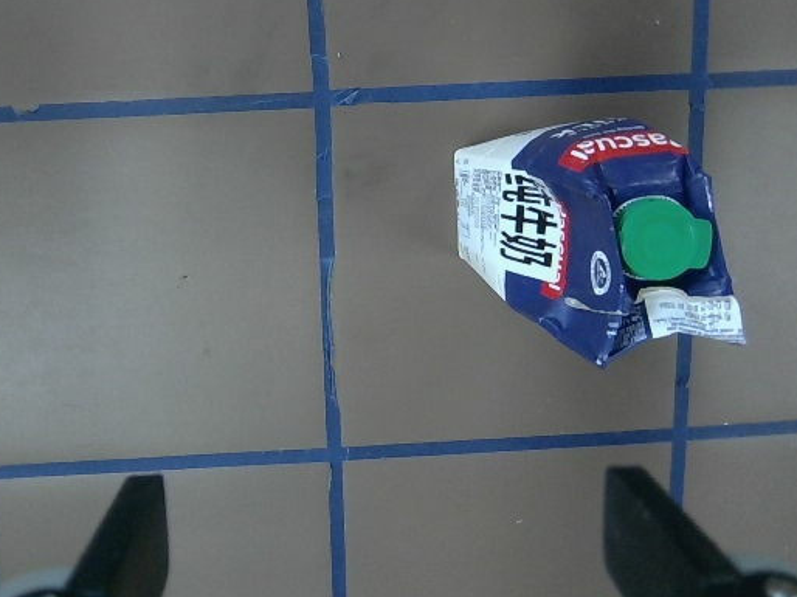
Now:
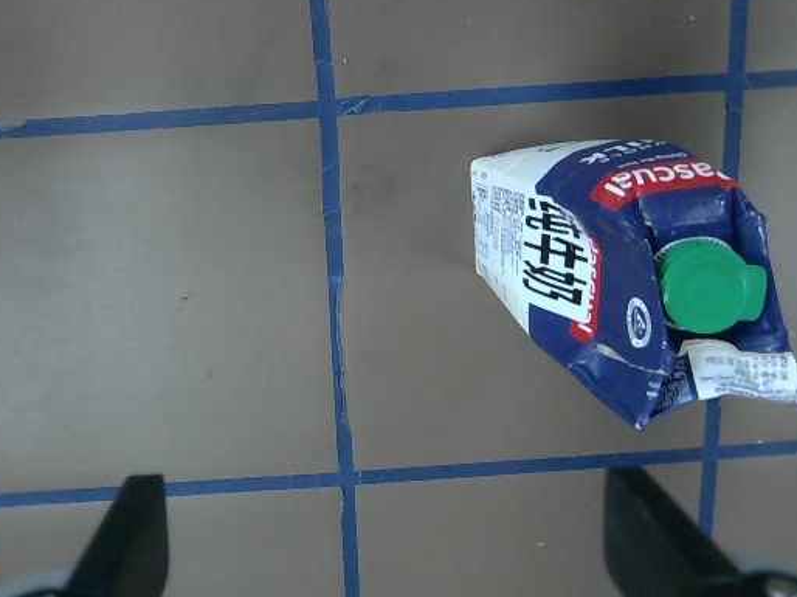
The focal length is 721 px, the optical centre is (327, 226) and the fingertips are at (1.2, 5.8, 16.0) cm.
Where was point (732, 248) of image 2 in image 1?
[682, 205]
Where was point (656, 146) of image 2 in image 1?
[618, 121]
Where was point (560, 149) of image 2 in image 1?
[534, 131]
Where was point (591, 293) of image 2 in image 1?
[560, 255]
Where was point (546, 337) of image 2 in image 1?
[520, 299]
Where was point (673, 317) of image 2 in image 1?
[631, 266]
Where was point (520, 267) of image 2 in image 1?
[497, 238]
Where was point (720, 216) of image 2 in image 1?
[672, 178]
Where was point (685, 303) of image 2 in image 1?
[641, 253]
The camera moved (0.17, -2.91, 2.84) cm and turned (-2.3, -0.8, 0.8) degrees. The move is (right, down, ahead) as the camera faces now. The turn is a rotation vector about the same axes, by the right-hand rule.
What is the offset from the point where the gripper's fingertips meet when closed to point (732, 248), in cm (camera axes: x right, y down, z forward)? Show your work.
In image 1: (682, 205)
Lens distortion: small
Without the rotation = (682, 205) rotated by (2.3, 0.8, -0.8) degrees = (695, 171)
Shift in y = 171 - 248 = -77 px
Pixels from centre = 171 - 226 = -55 px
Depth = (focal length * move down - pixels from centre * move ahead) / shift = (721 * (-2.91) - (-55) * 2.84) / (-77) = (-2098.11 - (-156.2)) / (-77) = -1941.91 / (-77) = 25.2 cm
Right of the camera = (x - centre x) * depth / focal length = (732 - 327) * 25.2 / 721 = 14.2 cm
Down from the camera = (y - centre y) * depth / focal length = (248 - 226) * 25.2 / 721 = 0.8 cm
From the fingertips = (right, down, depth) - fingertips = (14.2, 0.8, 25.2) - (1.2, 5.8, 16.0) = (13.0, -5.0, 9.2) cm
Would the fingertips close on that exact spot? no
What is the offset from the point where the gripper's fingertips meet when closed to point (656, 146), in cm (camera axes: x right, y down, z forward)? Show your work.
In image 1: (618, 121)
Lens distortion: small
Without the rotation = (618, 121) rotated by (2.3, 0.8, -0.8) degrees = (630, 86)
Shift in y = 86 - 146 = -60 px
Pixels from centre = 86 - 226 = -140 px
Depth = (focal length * move down - pixels from centre * move ahead) / shift = (721 * (-2.91) - (-140) * 2.84) / (-60) = (-2098.11 - (-397.6)) / (-60) = -1700.51 / (-60) = 28.3 cm
Right of the camera = (x - centre x) * depth / focal length = (656 - 327) * 28.3 / 721 = 12.9 cm
Down from the camera = (y - centre y) * depth / focal length = (146 - 226) * 28.3 / 721 = -3.1 cm
From the fingertips = (right, down, depth) - fingertips = (12.9, -3.1, 28.3) - (1.2, 5.8, 16.0) = (11.7, -8.9, 12.3) cm
Would the fingertips close on that exact spot? no
